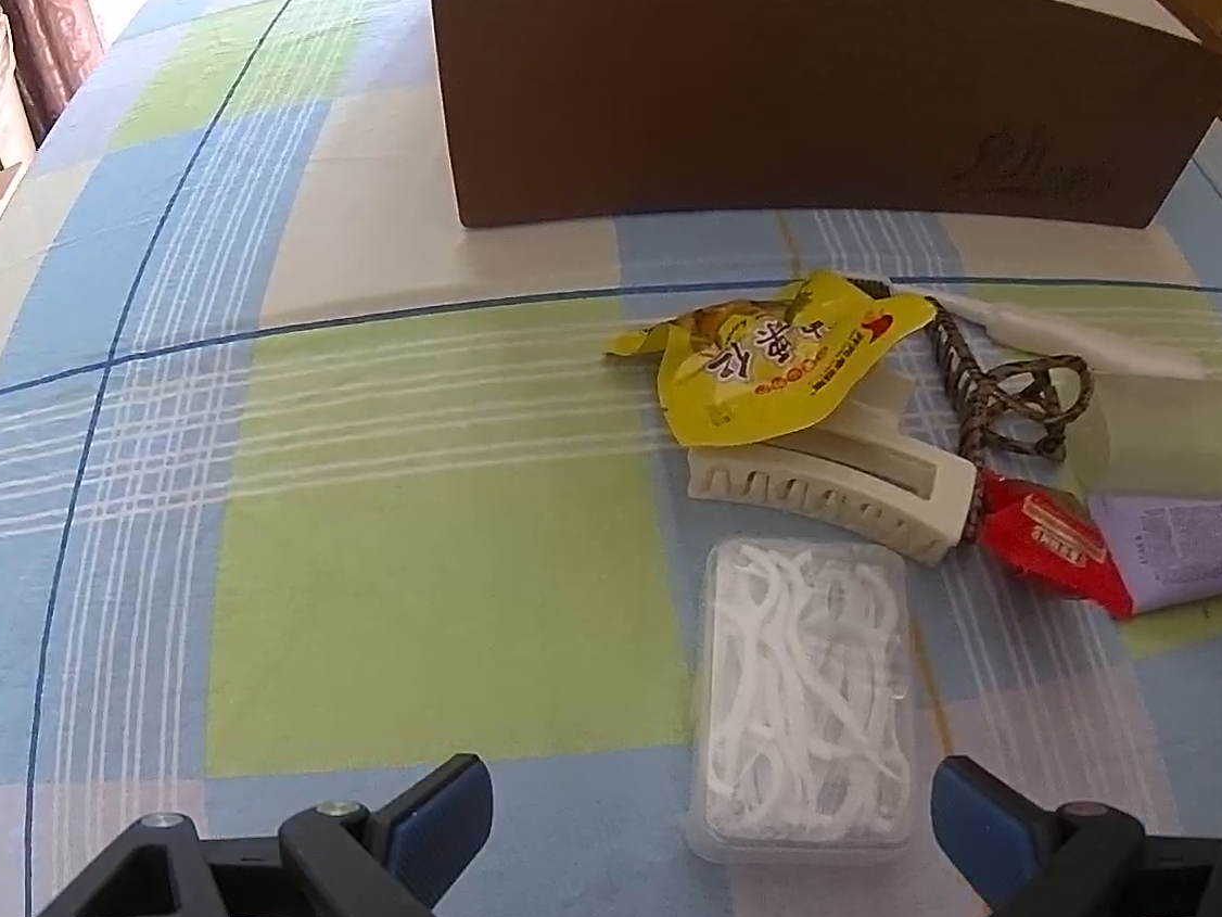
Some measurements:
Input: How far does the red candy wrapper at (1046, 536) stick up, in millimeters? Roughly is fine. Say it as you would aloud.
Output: Thirty-nine millimetres
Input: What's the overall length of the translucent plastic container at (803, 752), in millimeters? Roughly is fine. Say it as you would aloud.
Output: Eighty-five millimetres
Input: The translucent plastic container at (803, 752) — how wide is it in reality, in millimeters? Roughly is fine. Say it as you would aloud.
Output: Fifty-five millimetres
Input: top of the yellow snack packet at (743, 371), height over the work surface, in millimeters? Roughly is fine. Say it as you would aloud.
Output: Sixty millimetres
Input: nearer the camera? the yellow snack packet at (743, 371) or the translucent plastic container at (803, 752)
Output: The translucent plastic container
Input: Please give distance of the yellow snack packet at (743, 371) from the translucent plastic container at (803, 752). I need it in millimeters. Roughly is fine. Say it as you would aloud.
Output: One hundred thirteen millimetres
